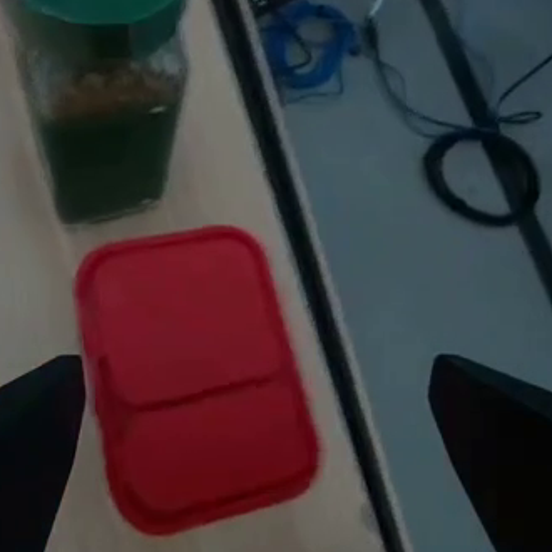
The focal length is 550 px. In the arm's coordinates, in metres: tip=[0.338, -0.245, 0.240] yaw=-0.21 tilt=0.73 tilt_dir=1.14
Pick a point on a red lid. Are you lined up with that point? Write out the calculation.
Red lid: at (199, 402)
Where the gripper would land if lowered vertically: (239, 391)
Gap right in the picture ≈ -0.009 m
Gap up in the picture ≈ -0.003 m
Picture right, in the arm's axes = (cos(yaw), sin(yaw)) = (cos(-0.21), sin(-0.21)) = (0.978, -0.208)
Picture up, in the arm's axes = (-sin(yaw), cos(yaw)) = (0.208, 0.978)
Move = gap right × picture right + gap up × picture up = -0.009 × (0.978, -0.208) + (-0.003) × (0.208, 0.978) = (-0.009, -0.001) m
Target = tip + move = (0.338, -0.245) + (-0.009, -0.001) = (0.329, -0.246) m
Length of the move = √((-0.009)² + (-0.001)²) = 0.009 m
Lined up (within 0.02 m)? 0.009 < 0.02, so yes
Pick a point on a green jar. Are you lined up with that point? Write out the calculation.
Green jar: at (99, 51)
Where the gripper would land if lowered vertically: (239, 391)
Gap right in the picture ≈ -0.036 m
Gap up in the picture ≈ 0.074 m
Picture right, in the arm's axes = (cos(yaw), sin(yaw)) = (cos(-0.21), sin(-0.21)) = (0.978, -0.208)
Picture up, in the arm's axes = (-sin(yaw), cos(yaw)) = (0.208, 0.978)
Move = gap right × picture right + gap up × picture up = -0.036 × (0.978, -0.208) + 0.074 × (0.208, 0.978) = (-0.020, 0.080) m
Target = tip + move = (0.338, -0.245) + (-0.020, 0.080) = (0.318, -0.165) m
Length of the move = √((-0.020)² + 0.080²) = 0.082 m
Lined up (within 0.02 m)? 0.082 ≥ 0.02, so no
